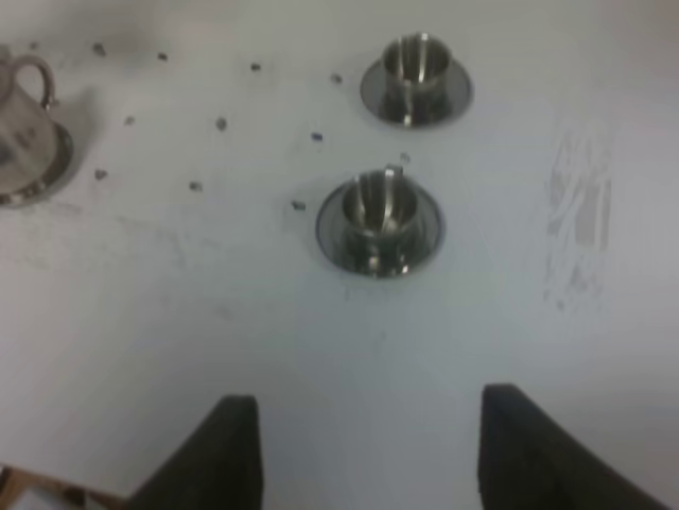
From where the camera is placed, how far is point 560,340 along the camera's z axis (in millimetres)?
429

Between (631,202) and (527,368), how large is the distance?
16.3cm

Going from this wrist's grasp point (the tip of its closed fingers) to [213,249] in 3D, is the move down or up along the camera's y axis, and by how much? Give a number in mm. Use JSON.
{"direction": "up", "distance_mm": 38}

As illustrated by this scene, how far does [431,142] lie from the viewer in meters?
0.533

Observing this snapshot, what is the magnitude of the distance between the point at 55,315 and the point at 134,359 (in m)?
0.075

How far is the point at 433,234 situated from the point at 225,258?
0.158 metres

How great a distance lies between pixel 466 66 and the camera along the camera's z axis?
579 mm

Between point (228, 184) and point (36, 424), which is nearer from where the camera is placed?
point (36, 424)

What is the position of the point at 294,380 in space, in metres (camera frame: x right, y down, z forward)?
(-0.029, 0.081, 0.428)

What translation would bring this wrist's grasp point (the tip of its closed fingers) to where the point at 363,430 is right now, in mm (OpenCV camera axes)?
(12, 78, 286)

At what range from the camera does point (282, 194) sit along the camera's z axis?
0.515m

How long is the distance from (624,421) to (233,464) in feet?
1.193

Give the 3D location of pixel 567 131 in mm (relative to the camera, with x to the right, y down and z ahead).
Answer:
(189, -105, 528)

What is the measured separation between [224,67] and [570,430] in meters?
0.429

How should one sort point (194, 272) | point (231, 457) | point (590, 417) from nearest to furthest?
point (231, 457) < point (590, 417) < point (194, 272)

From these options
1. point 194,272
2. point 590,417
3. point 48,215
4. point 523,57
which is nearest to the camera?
point 590,417

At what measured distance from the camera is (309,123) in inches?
21.83

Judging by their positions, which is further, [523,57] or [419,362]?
[523,57]

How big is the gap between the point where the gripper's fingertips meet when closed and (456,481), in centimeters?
29.1

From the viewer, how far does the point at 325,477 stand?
39.2 cm

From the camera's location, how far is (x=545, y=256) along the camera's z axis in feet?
1.528

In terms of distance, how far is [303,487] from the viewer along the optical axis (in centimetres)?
39.0

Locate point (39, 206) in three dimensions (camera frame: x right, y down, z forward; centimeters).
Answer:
(-24.3, -4.3, 52.7)

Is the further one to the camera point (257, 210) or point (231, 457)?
point (257, 210)

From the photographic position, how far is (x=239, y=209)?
1.674ft

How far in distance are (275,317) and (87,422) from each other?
140 mm

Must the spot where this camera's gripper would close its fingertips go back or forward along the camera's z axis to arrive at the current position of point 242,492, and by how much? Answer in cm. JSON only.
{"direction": "back", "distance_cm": 1.7}
